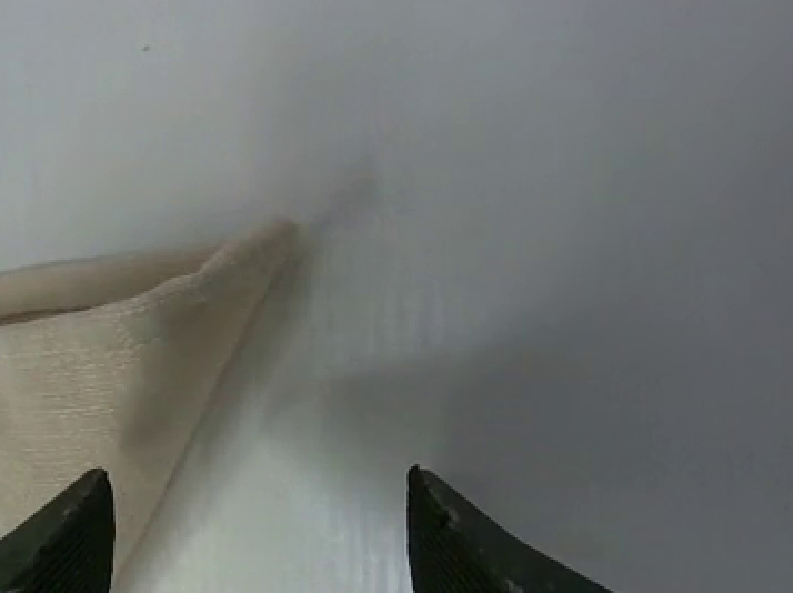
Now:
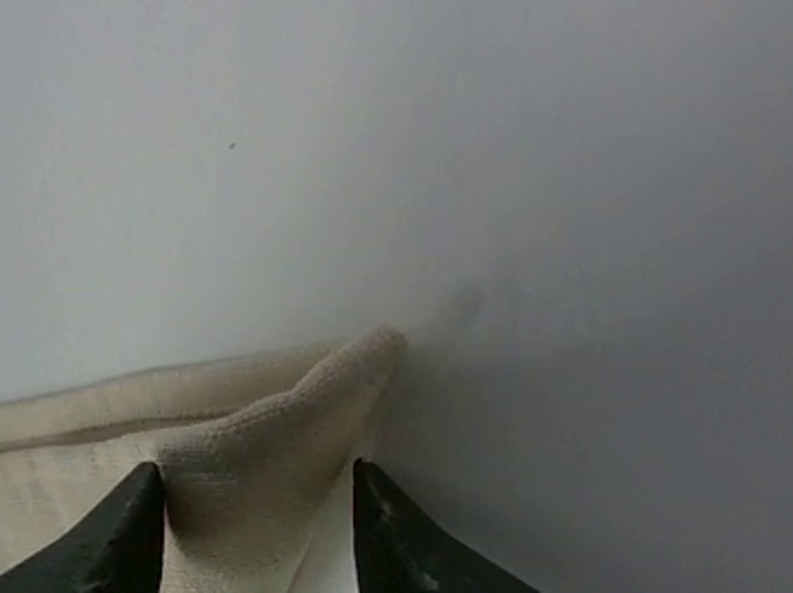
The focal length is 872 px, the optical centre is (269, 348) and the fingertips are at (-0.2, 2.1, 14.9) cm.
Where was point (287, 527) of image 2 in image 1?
[185, 404]
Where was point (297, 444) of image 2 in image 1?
[200, 321]
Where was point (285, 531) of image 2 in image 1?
[183, 408]
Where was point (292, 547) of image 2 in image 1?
[182, 419]
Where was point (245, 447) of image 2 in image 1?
[142, 330]
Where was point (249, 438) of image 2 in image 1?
[147, 322]
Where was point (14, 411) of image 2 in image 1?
out of view
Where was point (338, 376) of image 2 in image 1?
[239, 262]
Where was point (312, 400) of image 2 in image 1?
[214, 284]
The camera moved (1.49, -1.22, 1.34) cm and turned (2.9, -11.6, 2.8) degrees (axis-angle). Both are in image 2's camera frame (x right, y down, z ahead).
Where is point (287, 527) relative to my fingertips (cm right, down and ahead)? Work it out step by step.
Same point in image 1: (185, 404)
Lens distortion: small
With the camera's turn undone = (185, 404) rotated by (-2.9, 11.6, -2.8) degrees = (366, 448)
Parallax in x = 366 - 287 = 79 px
Pixels from centre = 366 - 269 = 97 px
Depth = (focal length · move right - pixels from centre · move ahead) / parallax = (872 · 1.49 - 97 · 1.34) / 79 = (1299.28 - 129.98) / 79 = 1169.3 / 79 = 14.8 cm
Right of the camera = (x - centre x) · depth / focal length = (287 - 269) · 14.8 / 872 = 0.3 cm
Down from the camera = (y - centre y) · depth / focal length = (527 - 348) · 14.8 / 872 = 3.0 cm
From the fingertips = (right, down, depth) - fingertips = (0.3, 3.0, 14.8) - (-0.2, 2.1, 14.9) = (0.5, 0.9, -0.1) cm
Is that point where the fingertips would close? yes
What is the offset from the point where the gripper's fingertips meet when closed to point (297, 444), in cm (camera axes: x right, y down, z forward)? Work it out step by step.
Same point in image 1: (200, 321)
Lens distortion: small
With the camera's turn undone = (200, 321) rotated by (-2.9, 11.6, -2.8) degrees = (377, 364)
Parallax in x = 377 - 297 = 80 px
Pixels from centre = 377 - 269 = 108 px
Depth = (focal length · move right - pixels from centre · move ahead) / parallax = (872 · 1.49 - 108 · 1.34) / 80 = (1299.28 - 144.72) / 80 = 1154.56 / 80 = 14.4 cm
Right of the camera = (x - centre x) · depth / focal length = (297 - 269) · 14.4 / 872 = 0.5 cm
Down from the camera = (y - centre y) · depth / focal length = (444 - 348) · 14.4 / 872 = 1.6 cm
From the fingertips = (right, down, depth) - fingertips = (0.5, 1.6, 14.4) - (-0.2, 2.1, 14.9) = (0.7, -0.5, -0.5) cm
Is that point where the fingertips would close? yes
